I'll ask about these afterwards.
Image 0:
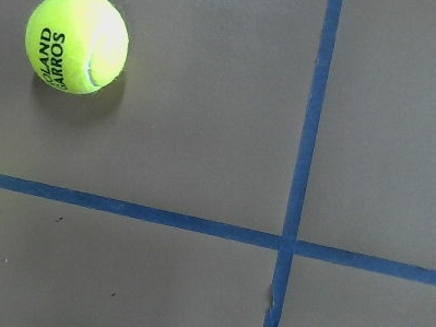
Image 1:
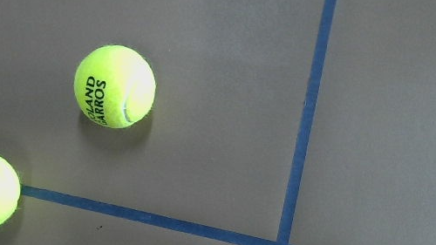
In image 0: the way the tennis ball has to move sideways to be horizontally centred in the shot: right.
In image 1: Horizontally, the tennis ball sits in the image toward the left.
